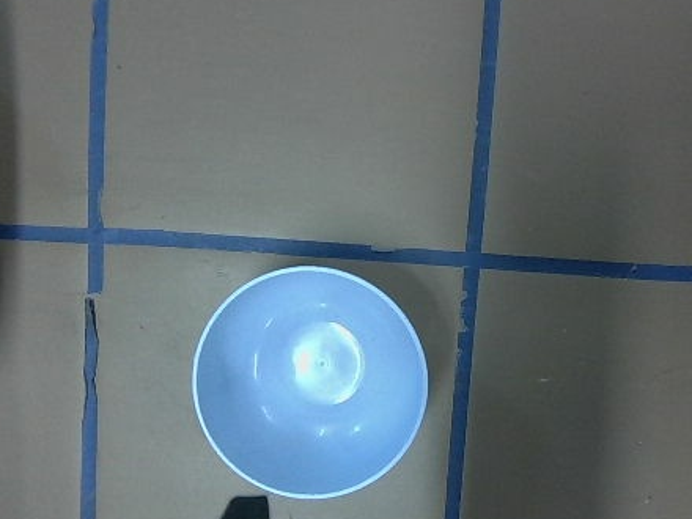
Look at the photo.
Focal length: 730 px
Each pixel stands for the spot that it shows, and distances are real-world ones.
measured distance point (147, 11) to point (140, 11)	0.4 centimetres
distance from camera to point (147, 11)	47.0 centimetres
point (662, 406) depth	45.2 centimetres
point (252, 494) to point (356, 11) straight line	32.1 centimetres
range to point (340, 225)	46.9 centimetres
